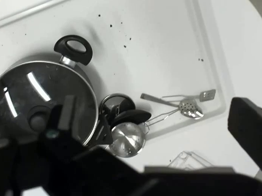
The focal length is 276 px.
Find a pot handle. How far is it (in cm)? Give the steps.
Position in the image: (62, 46)
Endpoints: (59, 39), (92, 57)
Apparent size = √((92 - 59)² + (57 - 39)²) = 38 px
Real size ≈ 7.8 cm
Distance = focal length × real size / apparent size = 276 × 7.8 / 38 = 56.7 cm
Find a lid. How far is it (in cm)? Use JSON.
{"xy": [25, 97], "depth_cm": 64.9}
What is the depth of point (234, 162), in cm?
78.6
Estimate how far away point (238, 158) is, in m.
0.783
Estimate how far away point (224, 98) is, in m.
0.715
